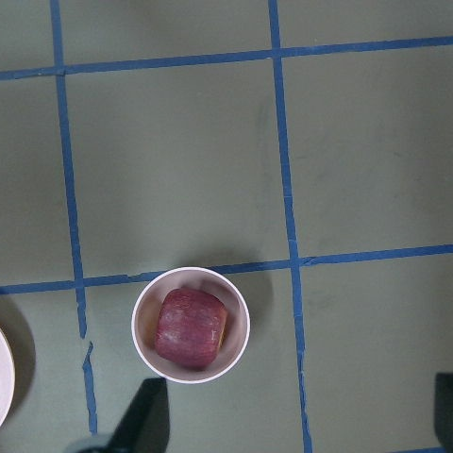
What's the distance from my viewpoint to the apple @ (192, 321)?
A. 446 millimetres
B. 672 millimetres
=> A
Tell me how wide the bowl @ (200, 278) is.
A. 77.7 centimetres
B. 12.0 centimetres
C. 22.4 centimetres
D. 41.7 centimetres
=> B
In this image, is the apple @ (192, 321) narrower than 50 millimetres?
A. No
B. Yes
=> A
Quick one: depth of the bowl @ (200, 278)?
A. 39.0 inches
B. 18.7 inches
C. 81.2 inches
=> B
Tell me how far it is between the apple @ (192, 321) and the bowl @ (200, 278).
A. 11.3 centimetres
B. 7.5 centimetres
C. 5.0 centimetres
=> C
